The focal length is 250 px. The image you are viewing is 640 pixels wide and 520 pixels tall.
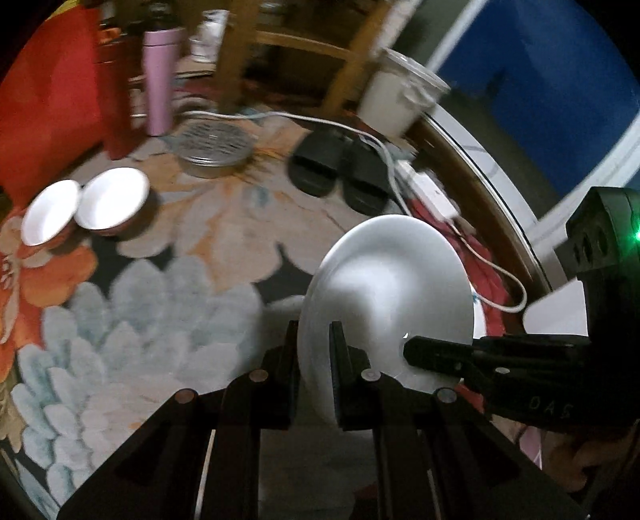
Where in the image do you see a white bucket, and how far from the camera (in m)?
(400, 92), 0.520 m

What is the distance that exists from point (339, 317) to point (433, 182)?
551 millimetres

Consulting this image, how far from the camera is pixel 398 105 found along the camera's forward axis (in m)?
0.56

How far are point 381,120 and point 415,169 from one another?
0.700 ft

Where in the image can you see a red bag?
(52, 104)

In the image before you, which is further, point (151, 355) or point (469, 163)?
point (469, 163)

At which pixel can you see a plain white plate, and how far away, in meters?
(383, 288), 0.145 meters

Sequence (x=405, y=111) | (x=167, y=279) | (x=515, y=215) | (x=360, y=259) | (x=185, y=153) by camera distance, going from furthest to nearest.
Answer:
(x=405, y=111) > (x=515, y=215) > (x=185, y=153) > (x=167, y=279) > (x=360, y=259)

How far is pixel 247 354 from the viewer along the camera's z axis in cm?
24.9

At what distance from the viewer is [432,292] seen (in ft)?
0.44

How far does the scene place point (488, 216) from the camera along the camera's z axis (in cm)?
55.1

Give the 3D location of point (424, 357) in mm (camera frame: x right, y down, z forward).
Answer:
(59, 50, 121)

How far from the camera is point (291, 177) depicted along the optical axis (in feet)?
1.29

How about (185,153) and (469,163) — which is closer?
(185,153)

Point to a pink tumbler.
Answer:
[159,80]

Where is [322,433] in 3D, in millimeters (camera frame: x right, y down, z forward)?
(5, 185, 229)

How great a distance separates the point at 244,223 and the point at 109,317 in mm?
220

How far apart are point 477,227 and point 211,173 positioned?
0.66 meters

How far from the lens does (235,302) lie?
0.27 m

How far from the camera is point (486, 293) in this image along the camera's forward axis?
1.516ft

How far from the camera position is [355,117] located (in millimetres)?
640

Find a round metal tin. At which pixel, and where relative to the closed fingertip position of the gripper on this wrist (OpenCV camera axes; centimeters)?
(216, 147), offset (-16.0, -22.3, 20.3)
